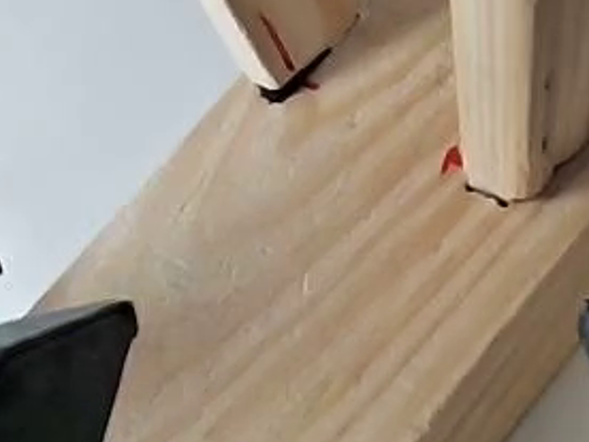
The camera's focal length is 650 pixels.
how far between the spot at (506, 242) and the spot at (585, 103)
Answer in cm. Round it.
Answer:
approx 3 cm
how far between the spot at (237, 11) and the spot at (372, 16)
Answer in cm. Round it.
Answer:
approx 4 cm
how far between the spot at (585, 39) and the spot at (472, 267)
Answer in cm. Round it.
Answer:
approx 5 cm
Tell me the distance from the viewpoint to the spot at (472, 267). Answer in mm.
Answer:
Roughly 133 mm from the viewpoint.
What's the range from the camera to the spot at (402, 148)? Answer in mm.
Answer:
Roughly 166 mm from the viewpoint.
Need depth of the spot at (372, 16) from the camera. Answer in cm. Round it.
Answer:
Roughly 21 cm.
